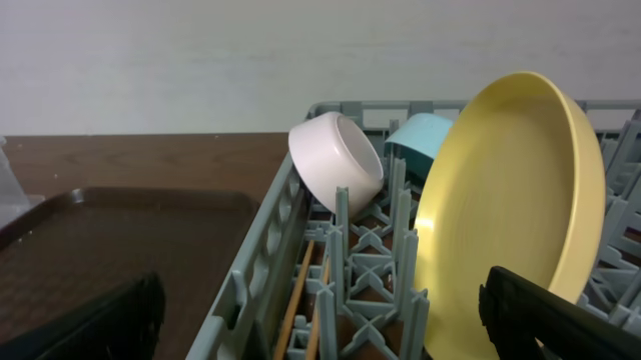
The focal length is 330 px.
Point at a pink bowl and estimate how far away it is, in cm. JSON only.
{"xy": [336, 160], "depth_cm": 30.6}
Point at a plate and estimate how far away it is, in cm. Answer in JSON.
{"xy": [511, 200], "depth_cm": 21.2}
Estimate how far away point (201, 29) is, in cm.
54.5
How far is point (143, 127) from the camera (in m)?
0.65
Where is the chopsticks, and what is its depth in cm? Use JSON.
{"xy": [290, 312], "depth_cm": 26.1}
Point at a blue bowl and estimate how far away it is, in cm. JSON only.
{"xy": [425, 140], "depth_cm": 31.4}
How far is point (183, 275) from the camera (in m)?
0.33
